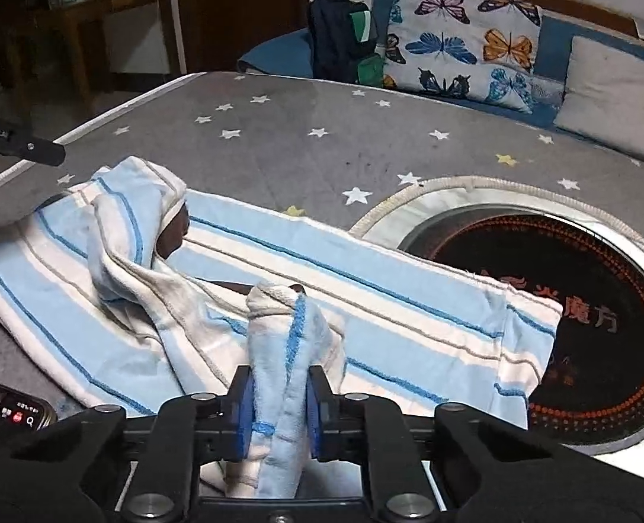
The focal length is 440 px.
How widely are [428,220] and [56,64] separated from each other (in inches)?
160.60

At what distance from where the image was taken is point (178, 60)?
286.3 cm

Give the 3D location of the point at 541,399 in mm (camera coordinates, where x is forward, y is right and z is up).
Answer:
(242, 138, -84)

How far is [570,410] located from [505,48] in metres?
1.752

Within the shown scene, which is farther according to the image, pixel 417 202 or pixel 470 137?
pixel 470 137

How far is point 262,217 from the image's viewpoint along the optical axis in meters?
0.377

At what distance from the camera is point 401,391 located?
24.6 cm

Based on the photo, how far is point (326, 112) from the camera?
1.951 ft

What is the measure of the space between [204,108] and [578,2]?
6.701 feet

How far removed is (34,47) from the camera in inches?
135.03

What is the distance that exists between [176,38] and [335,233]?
3.062 m

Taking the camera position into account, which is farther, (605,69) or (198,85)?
(605,69)

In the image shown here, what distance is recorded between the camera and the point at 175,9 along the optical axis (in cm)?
262.7

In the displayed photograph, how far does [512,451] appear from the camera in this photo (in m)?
0.075

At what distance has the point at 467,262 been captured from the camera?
338mm

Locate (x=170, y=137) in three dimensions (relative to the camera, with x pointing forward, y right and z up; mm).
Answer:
(547, -199, 166)

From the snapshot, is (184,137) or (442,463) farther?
(184,137)

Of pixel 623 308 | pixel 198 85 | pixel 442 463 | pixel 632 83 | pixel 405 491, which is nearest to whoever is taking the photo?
pixel 405 491

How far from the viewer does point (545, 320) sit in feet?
0.933

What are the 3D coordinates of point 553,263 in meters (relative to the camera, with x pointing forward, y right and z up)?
(0.340, 0.197, -0.001)

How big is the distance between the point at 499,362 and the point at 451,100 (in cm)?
156.0

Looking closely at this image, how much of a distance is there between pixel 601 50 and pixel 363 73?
3.427ft

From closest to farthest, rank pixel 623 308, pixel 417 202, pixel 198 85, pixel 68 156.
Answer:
pixel 623 308, pixel 417 202, pixel 68 156, pixel 198 85
